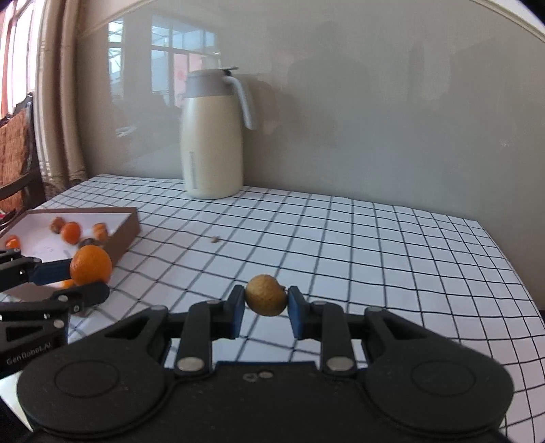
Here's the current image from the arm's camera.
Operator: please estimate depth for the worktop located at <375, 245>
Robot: 38.1 cm
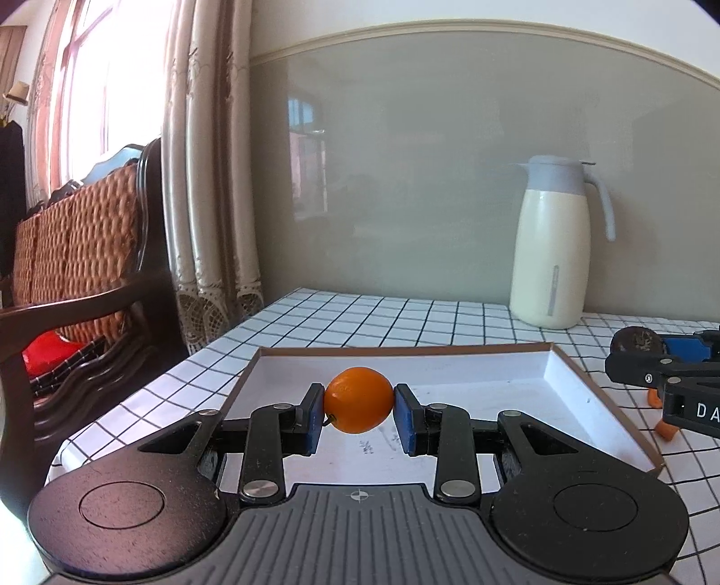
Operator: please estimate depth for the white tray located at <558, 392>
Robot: 31.4 cm
